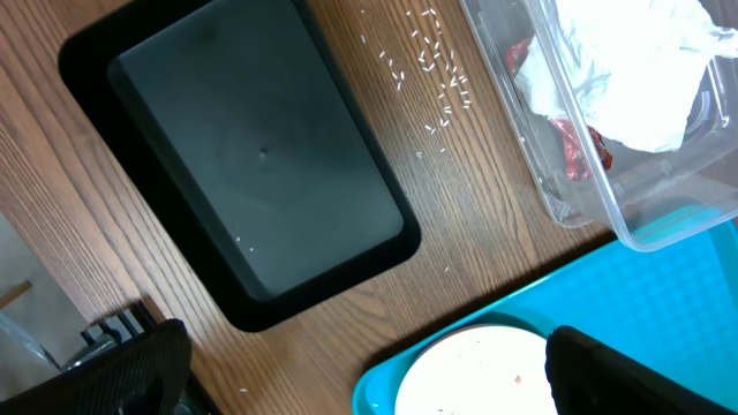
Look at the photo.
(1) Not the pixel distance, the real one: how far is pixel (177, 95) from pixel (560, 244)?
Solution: 37.8 centimeters
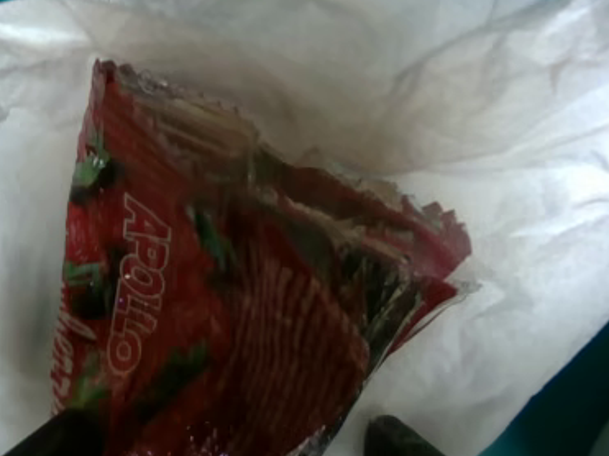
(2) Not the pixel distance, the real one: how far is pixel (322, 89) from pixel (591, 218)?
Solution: 4.7 centimeters
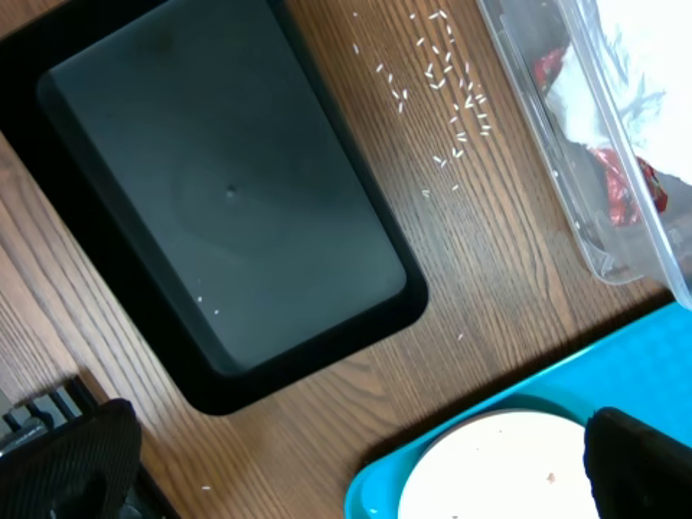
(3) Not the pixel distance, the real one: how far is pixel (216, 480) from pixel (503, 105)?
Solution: 36.8 centimeters
